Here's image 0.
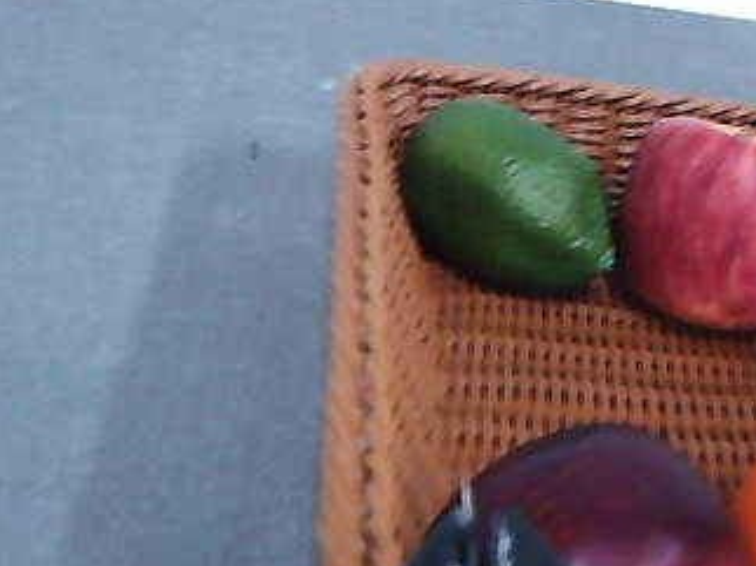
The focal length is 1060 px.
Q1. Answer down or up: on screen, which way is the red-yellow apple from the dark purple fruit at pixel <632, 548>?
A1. up

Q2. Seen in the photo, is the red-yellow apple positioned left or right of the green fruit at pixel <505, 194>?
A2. right

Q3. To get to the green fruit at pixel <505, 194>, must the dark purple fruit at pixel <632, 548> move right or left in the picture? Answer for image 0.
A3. left

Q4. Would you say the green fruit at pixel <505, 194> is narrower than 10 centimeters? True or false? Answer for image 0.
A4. true

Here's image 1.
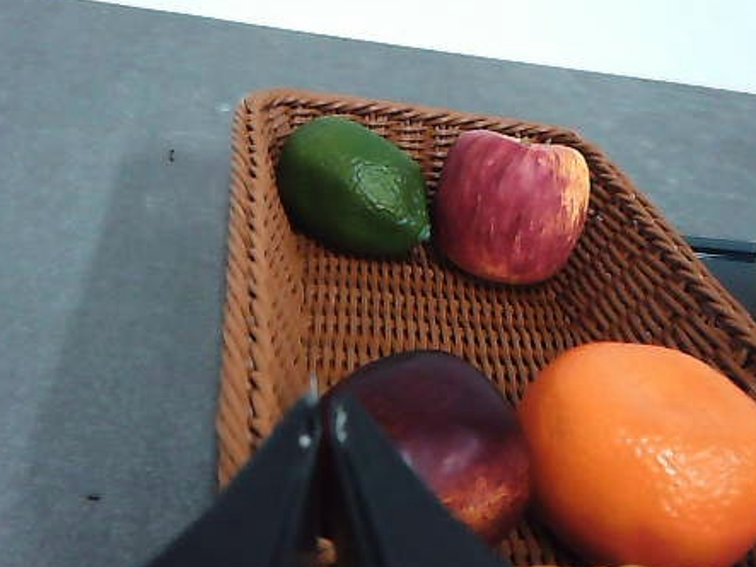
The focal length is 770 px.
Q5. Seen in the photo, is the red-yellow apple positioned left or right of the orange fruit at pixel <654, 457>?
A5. left

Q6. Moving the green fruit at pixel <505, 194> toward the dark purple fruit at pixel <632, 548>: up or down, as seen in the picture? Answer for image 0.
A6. down

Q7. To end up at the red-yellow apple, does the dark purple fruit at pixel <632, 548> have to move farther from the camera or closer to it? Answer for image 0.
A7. farther

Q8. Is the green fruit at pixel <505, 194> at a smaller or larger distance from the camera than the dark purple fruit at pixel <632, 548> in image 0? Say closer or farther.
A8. farther

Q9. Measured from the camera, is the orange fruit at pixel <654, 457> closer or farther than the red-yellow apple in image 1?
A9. closer

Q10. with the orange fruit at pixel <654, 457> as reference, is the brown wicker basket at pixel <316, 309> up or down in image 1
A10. up

